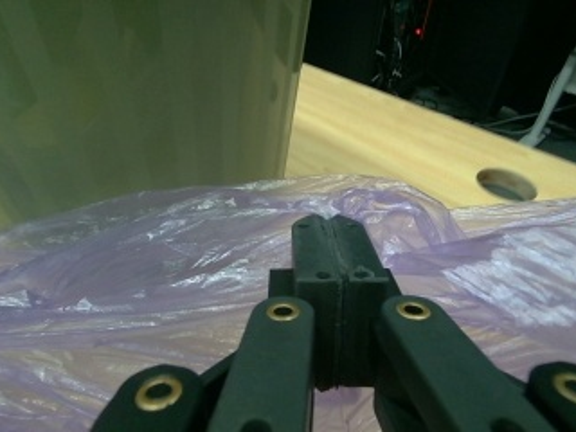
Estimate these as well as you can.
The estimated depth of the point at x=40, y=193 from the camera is 16 cm.
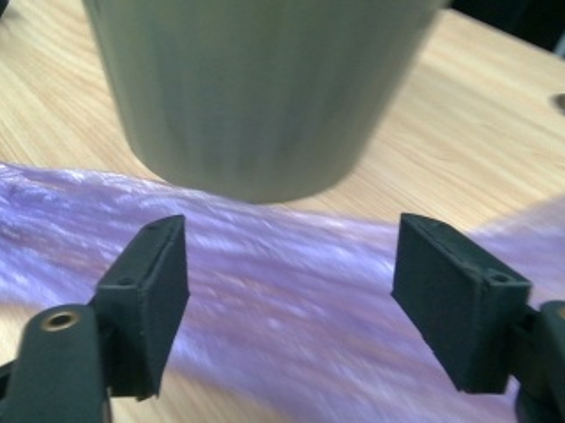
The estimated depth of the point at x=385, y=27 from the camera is 15 cm.
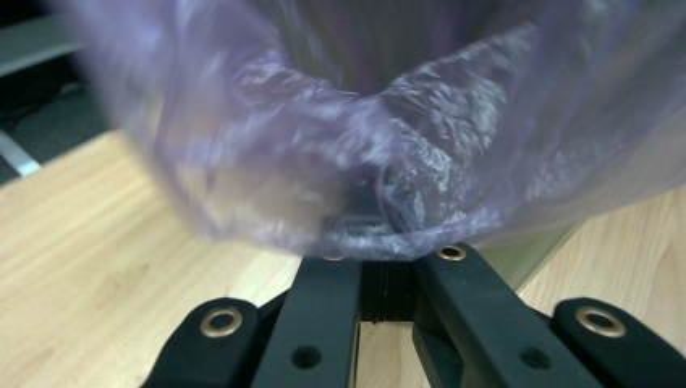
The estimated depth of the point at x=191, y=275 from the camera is 24 cm.
